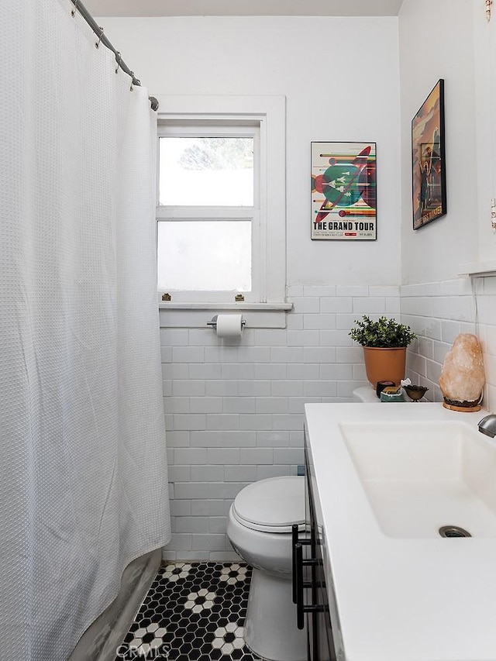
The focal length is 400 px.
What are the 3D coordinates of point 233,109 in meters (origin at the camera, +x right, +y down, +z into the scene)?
(-0.07, -1.04, 1.86)

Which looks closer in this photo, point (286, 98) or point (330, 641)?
point (330, 641)

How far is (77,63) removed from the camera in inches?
45.2

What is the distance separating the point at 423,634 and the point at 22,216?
998 millimetres

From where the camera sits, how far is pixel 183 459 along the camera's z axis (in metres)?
1.90

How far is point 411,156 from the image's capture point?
1692 millimetres

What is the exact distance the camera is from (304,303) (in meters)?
1.88

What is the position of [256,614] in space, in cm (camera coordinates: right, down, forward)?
(3, 102, 142)

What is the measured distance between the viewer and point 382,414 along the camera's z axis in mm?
1098

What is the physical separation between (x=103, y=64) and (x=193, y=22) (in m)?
0.85

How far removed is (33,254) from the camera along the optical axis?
37.1 inches

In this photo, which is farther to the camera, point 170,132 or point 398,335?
point 170,132

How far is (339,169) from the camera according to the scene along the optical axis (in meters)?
1.84

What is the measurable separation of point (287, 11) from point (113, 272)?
1514mm

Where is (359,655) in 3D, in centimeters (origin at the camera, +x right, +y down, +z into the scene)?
(10, 29, 36)

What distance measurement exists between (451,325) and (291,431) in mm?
884

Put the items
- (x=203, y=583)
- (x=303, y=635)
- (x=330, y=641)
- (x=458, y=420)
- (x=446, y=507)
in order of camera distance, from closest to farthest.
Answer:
(x=330, y=641)
(x=446, y=507)
(x=458, y=420)
(x=303, y=635)
(x=203, y=583)

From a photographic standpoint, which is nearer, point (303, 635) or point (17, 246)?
point (17, 246)

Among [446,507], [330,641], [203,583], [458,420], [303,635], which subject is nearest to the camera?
[330,641]

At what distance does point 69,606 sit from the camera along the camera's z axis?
1052mm

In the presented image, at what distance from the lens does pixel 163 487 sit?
1557 mm

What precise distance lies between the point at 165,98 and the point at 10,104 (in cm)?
121

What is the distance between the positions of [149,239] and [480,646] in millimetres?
1492
